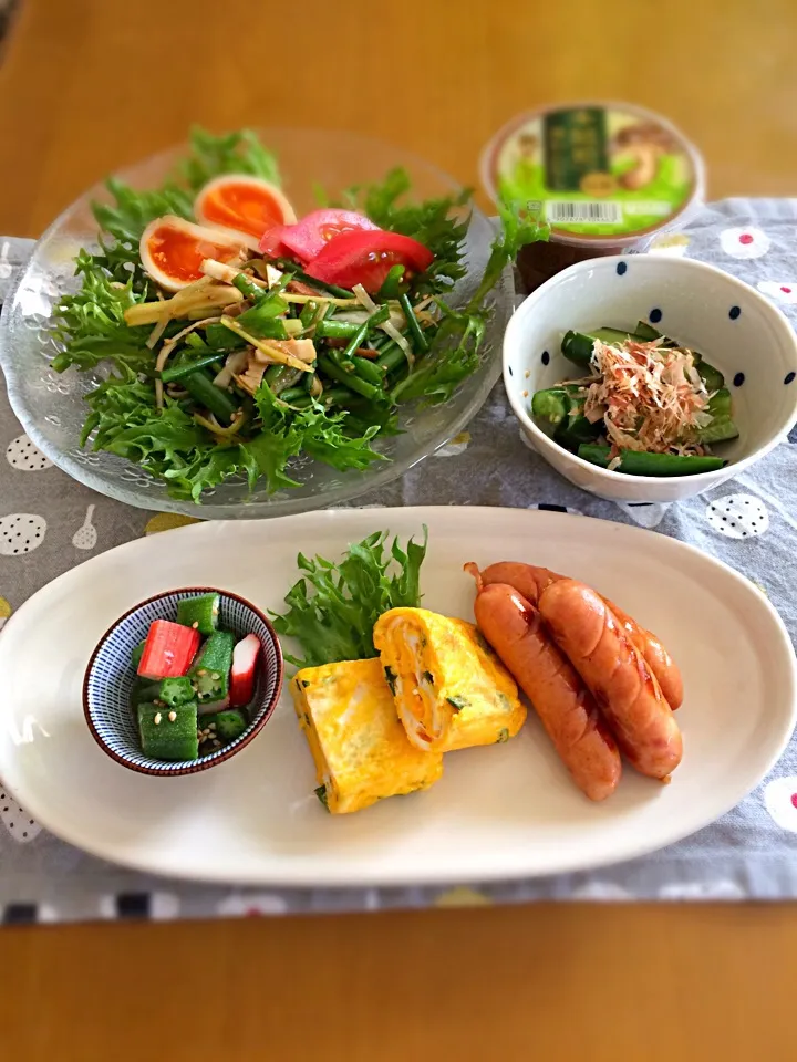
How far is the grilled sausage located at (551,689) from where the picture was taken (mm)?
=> 355 mm
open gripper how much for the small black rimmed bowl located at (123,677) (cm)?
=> 6.7 cm
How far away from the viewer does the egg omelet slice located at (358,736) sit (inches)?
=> 13.7 in
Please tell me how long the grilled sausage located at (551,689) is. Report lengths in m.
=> 0.085 m
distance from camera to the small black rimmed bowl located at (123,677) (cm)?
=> 36.8 cm
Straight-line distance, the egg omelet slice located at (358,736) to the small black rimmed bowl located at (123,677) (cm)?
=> 8.2 cm
